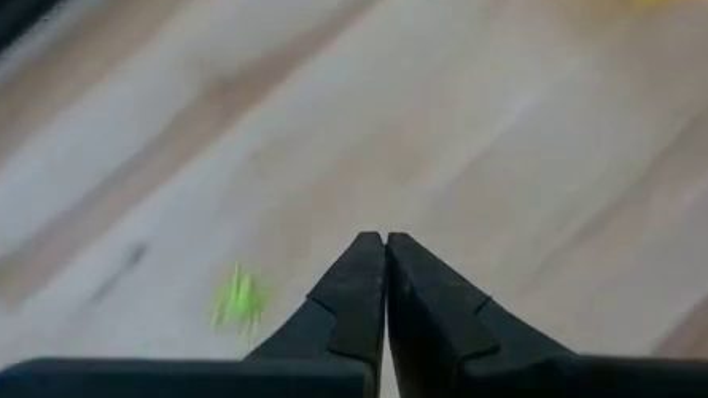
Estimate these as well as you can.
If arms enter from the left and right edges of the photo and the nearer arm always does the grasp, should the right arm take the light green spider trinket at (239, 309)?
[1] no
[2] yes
[1]
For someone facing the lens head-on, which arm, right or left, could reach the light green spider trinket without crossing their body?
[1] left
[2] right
[2]
